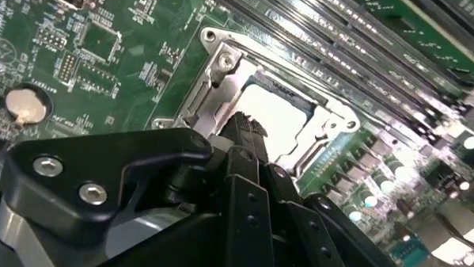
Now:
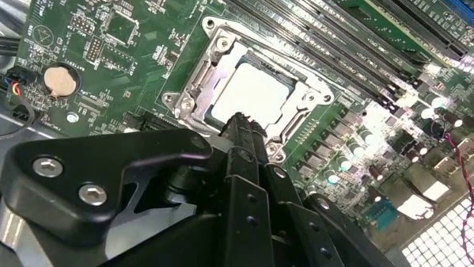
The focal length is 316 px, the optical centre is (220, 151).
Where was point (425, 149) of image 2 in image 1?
[466, 183]
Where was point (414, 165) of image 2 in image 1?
[450, 200]
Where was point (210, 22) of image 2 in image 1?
[210, 34]
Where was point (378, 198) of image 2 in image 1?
[407, 237]
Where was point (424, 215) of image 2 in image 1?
[463, 261]
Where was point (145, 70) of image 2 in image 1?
[130, 93]
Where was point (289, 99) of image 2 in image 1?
[306, 126]
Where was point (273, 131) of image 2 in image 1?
[286, 162]
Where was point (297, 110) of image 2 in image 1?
[316, 139]
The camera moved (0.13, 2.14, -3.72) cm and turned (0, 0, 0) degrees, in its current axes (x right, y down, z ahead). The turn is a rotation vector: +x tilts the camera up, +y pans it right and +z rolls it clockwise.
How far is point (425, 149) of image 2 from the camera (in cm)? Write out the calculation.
In image 1: (466, 183)
Lens distortion: small
With the camera's turn undone = (466, 183) rotated by (0, 0, 0) degrees = (466, 183)
Disparity in x = 466 − 425 = 41 px
Pixels from centre = 466 − 220 = 246 px
Depth = (focal length × move right − pixels from centre × move ahead) ÷ disparity = (316 × 0.13 − 246 × (-3.72)) ÷ 41 = (41.08 − (-915.12)) ÷ 41 = 956.2 ÷ 41 = 23.3 cm
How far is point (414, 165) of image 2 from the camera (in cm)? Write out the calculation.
In image 1: (450, 200)
Lens distortion: small
With the camera's turn undone = (450, 200) rotated by (0, 0, 0) degrees = (450, 200)
Disparity in x = 450 − 414 = 36 px
Pixels from centre = 450 − 220 = 230 px
Depth = (focal length × move right − pixels from centre × move ahead) ÷ disparity = (316 × 0.13 − 230 × (-3.72)) ÷ 36 = (41.08 − (-855.6)) ÷ 36 = 896.68 ÷ 36 = 24.9 cm
